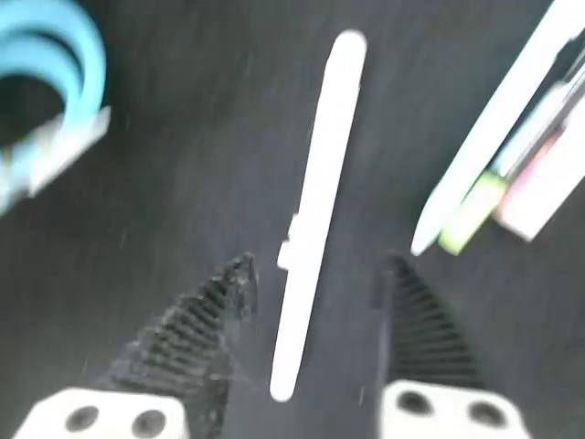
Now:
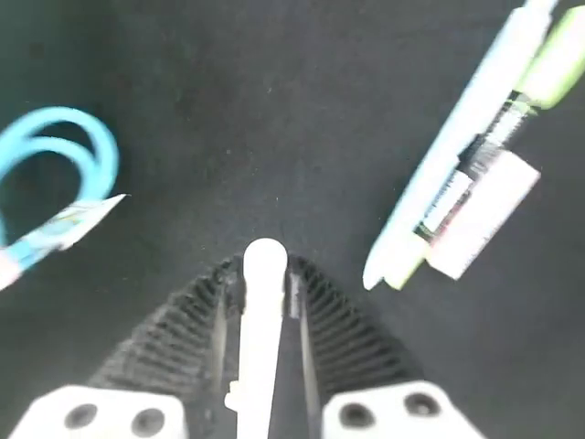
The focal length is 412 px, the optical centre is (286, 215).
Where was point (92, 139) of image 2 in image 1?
[73, 48]
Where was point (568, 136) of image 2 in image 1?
out of view
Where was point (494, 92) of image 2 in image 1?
out of view
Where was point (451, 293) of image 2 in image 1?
[519, 259]
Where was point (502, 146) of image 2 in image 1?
out of view
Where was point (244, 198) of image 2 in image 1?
[267, 133]
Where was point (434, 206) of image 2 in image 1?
[512, 147]
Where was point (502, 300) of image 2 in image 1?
[581, 269]
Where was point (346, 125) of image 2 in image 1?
[405, 35]
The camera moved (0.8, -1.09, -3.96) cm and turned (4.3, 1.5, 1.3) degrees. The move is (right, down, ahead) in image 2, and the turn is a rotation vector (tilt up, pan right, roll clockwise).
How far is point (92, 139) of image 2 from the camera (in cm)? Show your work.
In image 1: (73, 48)
Lens distortion: small
Without the rotation = (73, 48) rotated by (-4.3, -1.5, -1.3) degrees = (62, 86)
Disparity in y = 86 − 139 = -53 px
Pixels from centre = 86 − 215 = -129 px
Depth = (focal length × move down − pixels from centre × move ahead) ÷ disparity = (412 × (-1.09) − (-129) × (-3.96)) ÷ (-53) = (-449.08 − 510.84) ÷ (-53) = -959.92 ÷ (-53) = 18.1 cm
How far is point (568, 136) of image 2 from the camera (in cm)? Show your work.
In image 1: out of view, so can't triangulate
Depth ≈ 18.8 cm
